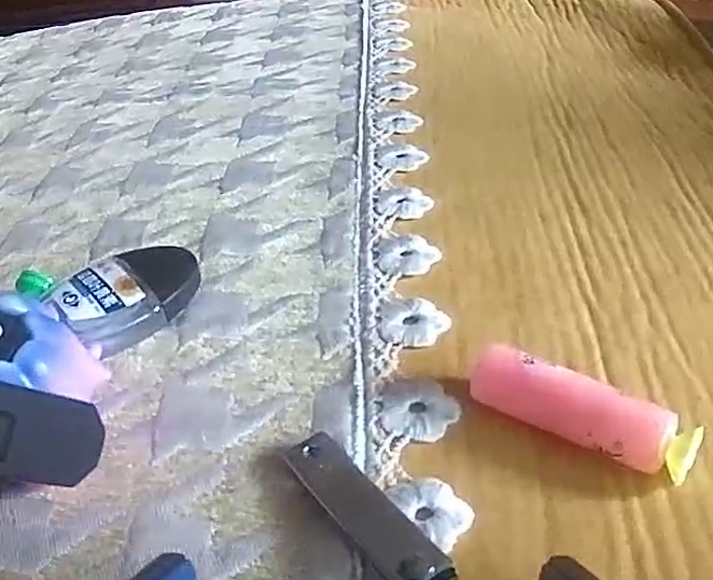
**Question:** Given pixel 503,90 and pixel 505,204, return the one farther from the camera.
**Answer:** Pixel 503,90

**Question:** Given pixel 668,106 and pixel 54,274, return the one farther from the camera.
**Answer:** Pixel 668,106

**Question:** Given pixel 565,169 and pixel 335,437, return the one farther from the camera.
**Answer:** Pixel 565,169

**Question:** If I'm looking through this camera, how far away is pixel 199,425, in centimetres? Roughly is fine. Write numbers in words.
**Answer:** Twenty-one centimetres

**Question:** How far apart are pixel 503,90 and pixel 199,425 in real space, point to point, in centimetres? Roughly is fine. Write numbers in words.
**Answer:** Twenty-four centimetres

